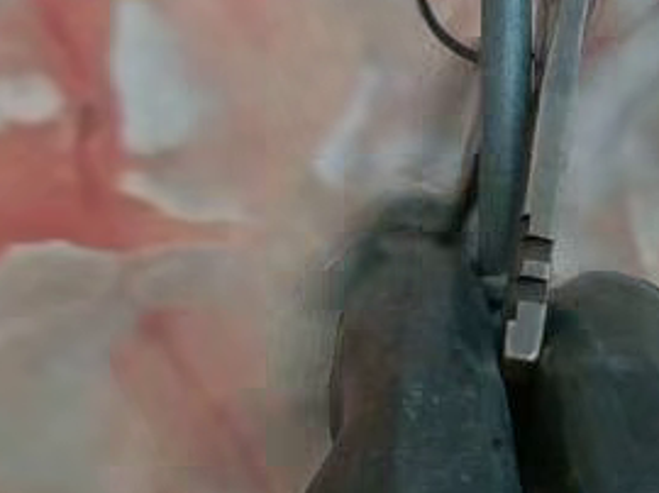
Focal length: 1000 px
### How far back from the lens is the surface at <81, 28>, in m?
0.201 metres

### How far away does the surface at <545, 233> sit from the point where this was shot, in m?
0.092 metres

### Given the surface at <533, 362> and the surface at <108, 428>, return the one farther from the camera.
the surface at <108, 428>

### What distance is there between the surface at <81, 28> and the surface at <491, 401>, in m?
0.152 metres

### Where along the depth axis is the surface at <18, 374>, counting from the camera, in m?
0.223 metres

### Going by depth from the camera, is the surface at <491, 401> the nearer one relative to the surface at <296, 50>? Return a boolean.
true

### Find the distance between the surface at <18, 374> and the surface at <533, 362>. Measure in m.
0.167 metres

